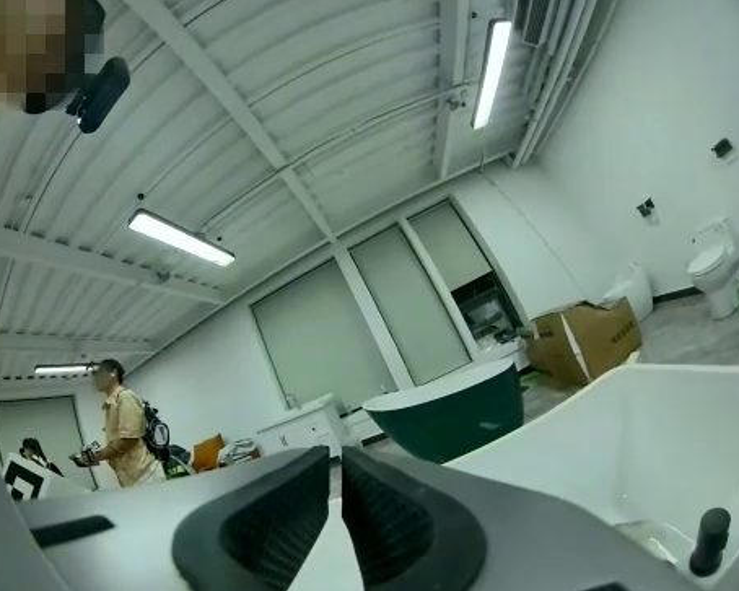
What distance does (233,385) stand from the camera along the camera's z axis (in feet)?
10.57

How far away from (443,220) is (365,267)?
4.288ft

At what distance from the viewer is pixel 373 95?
184.1cm

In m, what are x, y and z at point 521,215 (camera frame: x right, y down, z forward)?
(2.085, -1.106, 3.126)

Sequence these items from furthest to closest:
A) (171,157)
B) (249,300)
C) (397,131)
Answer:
(249,300), (397,131), (171,157)

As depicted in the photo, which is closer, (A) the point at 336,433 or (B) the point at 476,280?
(A) the point at 336,433

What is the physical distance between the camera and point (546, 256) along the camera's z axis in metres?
2.95

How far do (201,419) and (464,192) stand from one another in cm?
538.0

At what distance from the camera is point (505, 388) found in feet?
5.29

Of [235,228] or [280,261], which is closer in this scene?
[235,228]

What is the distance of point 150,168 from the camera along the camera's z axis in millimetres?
1307

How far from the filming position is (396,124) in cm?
225.3

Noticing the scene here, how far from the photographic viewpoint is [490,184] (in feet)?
10.82

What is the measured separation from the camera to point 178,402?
3.25 m

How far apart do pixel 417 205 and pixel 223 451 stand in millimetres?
4256

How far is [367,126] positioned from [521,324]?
293.1 centimetres

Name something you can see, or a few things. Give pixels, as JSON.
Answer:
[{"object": "black fitting", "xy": [707, 541]}]

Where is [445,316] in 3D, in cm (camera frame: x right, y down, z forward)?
(98.4, 26.3, 316.0)
